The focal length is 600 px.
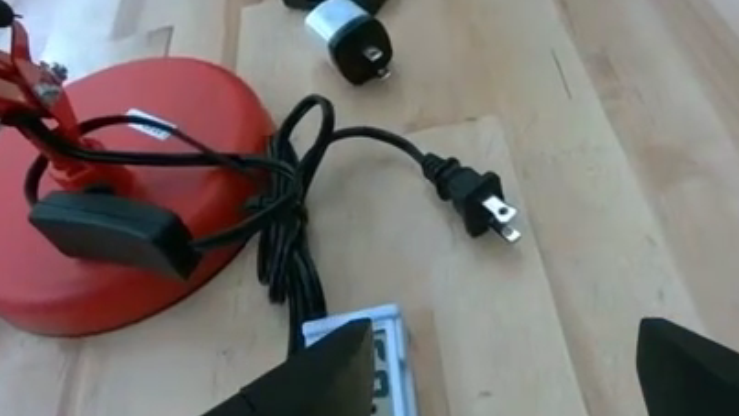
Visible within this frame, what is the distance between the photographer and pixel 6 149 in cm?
30.0

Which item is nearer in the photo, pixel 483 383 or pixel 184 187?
pixel 483 383

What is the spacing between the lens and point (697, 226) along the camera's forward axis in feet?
0.676

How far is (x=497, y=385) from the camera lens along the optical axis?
0.193 meters

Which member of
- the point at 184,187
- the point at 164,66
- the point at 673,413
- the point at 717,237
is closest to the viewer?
the point at 673,413

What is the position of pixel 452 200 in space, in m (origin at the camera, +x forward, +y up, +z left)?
(0.236, 0.003, -0.034)

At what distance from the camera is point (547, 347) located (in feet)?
0.641

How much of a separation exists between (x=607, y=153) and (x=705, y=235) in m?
0.054

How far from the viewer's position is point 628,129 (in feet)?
0.799

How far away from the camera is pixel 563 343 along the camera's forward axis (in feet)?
0.637

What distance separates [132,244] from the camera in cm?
21.5

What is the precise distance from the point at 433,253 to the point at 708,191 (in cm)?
11.0

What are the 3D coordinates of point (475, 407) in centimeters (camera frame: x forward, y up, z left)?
(19.0, -6.6, -3.5)

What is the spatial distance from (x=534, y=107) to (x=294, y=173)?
0.112m

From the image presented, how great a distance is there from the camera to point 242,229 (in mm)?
221

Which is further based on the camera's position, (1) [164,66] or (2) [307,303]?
(1) [164,66]

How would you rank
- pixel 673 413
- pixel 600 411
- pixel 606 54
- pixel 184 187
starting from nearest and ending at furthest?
pixel 673 413
pixel 600 411
pixel 184 187
pixel 606 54

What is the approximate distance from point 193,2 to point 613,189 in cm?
29.6

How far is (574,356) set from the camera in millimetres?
190

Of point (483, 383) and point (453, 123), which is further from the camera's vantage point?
point (453, 123)

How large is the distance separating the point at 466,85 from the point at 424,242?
0.304ft

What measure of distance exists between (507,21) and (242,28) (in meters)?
0.157

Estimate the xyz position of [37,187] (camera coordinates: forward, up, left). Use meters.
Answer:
(0.252, 0.007, 0.128)
